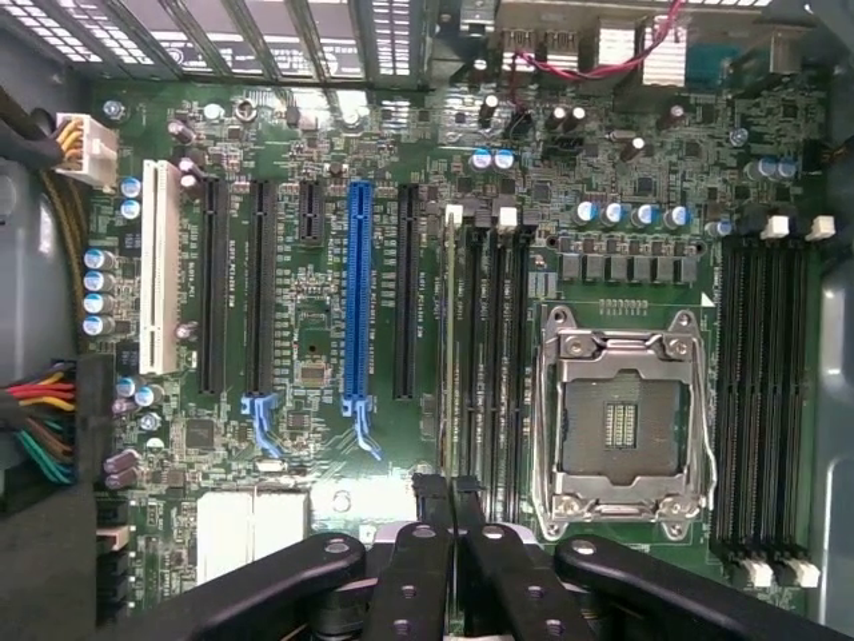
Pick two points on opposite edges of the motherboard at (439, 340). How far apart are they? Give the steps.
Real size: about 32.1 cm
Endpoints: (91, 340), (815, 341)
Apparent size = sqrt((815 - 91)^2 + (341 - 340)^2) = 724 px
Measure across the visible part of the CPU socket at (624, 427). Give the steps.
Real size: about 8.3 cm
Endpoints: (624, 330), (624, 520)
Apparent size = 520 - 330 = 190 px
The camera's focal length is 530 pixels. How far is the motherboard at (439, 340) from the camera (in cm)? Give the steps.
Depth = focal length * real size / apparent size = 530 * 32.1 / 724 = 23.5 cm
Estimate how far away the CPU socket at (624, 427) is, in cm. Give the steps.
Depth = focal length * real size / apparent size = 530 * 8.3 / 190 = 23.2 cm
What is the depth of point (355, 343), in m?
0.223
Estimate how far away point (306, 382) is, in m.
0.228
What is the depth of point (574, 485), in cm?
22.8
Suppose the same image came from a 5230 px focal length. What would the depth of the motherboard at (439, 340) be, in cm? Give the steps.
Depth = focal length * real size / apparent size = 5230 * 32.1 / 724 = 231.9 cm
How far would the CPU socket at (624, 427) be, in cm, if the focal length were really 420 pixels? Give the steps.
Depth = focal length * real size / apparent size = 420 * 8.3 / 190 = 18.3 cm
